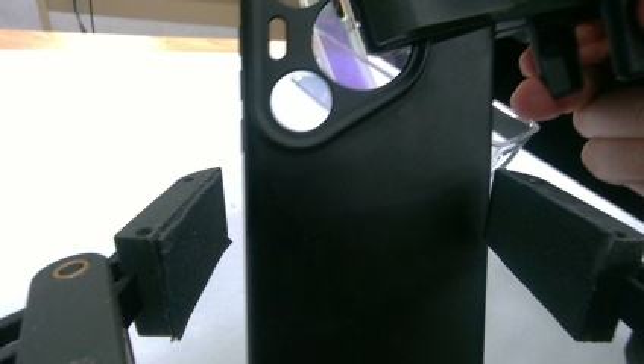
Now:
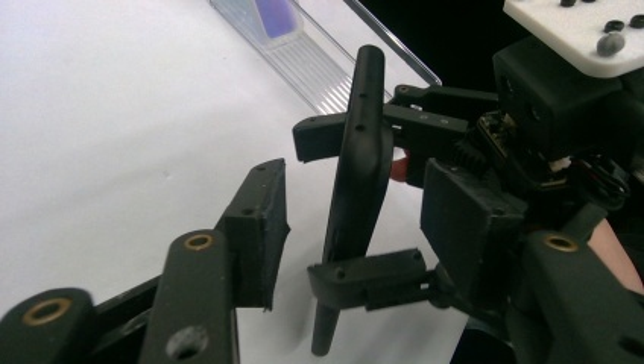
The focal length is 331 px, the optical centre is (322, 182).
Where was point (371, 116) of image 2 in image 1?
moved
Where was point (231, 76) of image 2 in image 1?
hidden
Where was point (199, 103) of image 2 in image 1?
hidden
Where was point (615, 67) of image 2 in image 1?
out of view
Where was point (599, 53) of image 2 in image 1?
out of view
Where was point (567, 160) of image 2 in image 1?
out of view
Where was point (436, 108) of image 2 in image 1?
moved
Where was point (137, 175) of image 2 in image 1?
hidden
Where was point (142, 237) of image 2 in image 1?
hidden
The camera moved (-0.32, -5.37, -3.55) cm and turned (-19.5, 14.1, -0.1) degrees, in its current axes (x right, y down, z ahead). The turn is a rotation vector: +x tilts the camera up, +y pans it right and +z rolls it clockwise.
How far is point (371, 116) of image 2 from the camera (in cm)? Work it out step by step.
Same point in image 1: it moved, so can't triangulate
Depth ≈ 10.8 cm
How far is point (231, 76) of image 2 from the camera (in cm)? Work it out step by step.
Same point in image 1: hidden, so can't triangulate
Depth ≈ 31.6 cm
